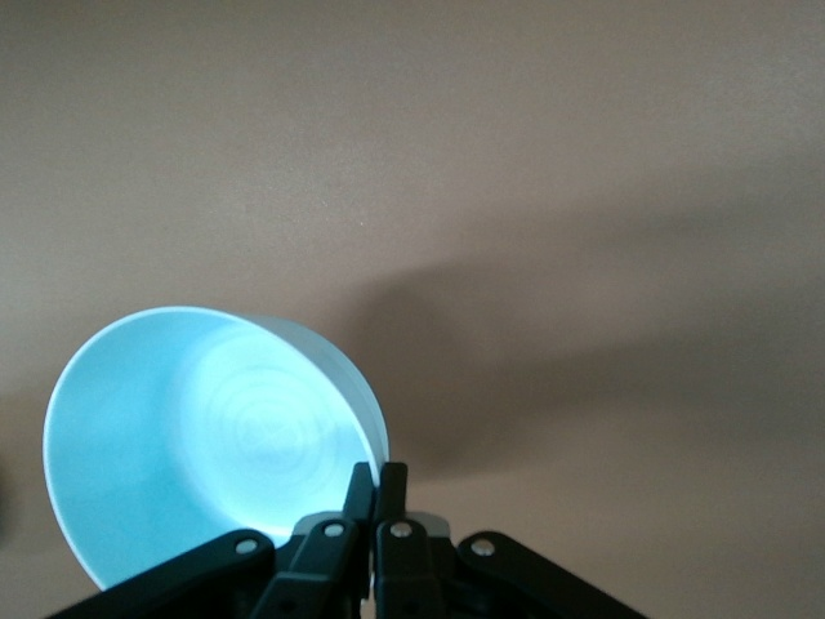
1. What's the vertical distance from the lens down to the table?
10.3 inches.
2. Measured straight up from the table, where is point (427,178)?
0.0 inches.
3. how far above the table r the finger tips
4.6 inches.
